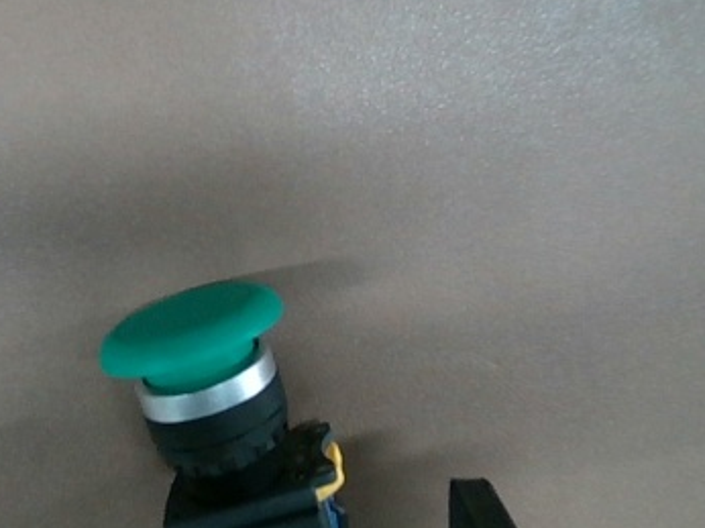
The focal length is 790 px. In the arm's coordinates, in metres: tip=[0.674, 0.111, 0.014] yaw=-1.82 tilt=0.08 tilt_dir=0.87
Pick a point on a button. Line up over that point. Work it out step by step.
Button: pixel (235, 514)
Where the gripper would land: (218, 494)
Gap right in the image ≈ 0.004 m
Gap up in the image ≈ -0.004 m
Image right, in the arm's axes = (cos(yaw), sin(yaw)) = (cos(-1.82), sin(-1.82)) = (-0.247, -0.969)
Image up, in the arm's axes = (-sin(yaw), cos(yaw)) = (0.969, -0.247)
Move = gap right · image right + gap up · image up = 0.004 · (-0.247, -0.969) + (-0.004) · (0.969, -0.247) = (-0.005, -0.003) m
Target = tip + move = (0.674, 0.111) + (-0.005, -0.003) = (0.669, 0.108) m
Length of the move = √((-0.005)² + (-0.003)²) = 0.006 m
Lined up to begin with (within 0.02 m)? 0.006 < 0.02, so yes
